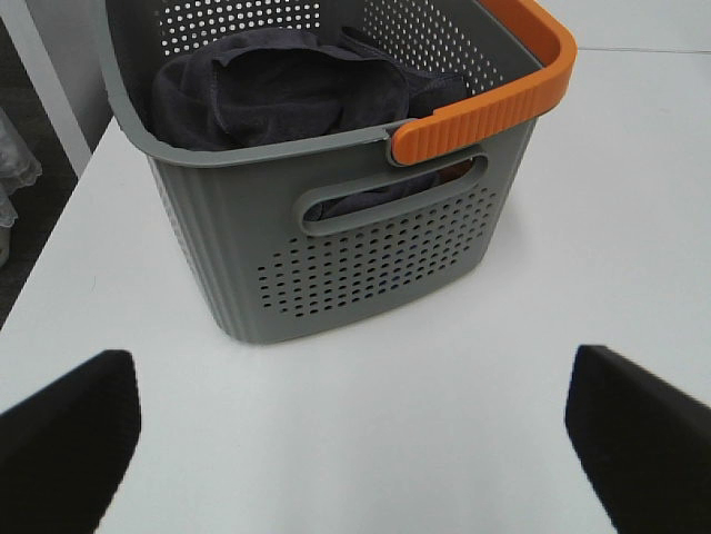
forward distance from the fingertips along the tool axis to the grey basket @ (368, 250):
22.2 centimetres
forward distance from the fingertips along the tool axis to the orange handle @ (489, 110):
19.1 centimetres
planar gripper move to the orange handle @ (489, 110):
7.4 centimetres right, then 3.5 centimetres up
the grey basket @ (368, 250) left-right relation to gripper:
right
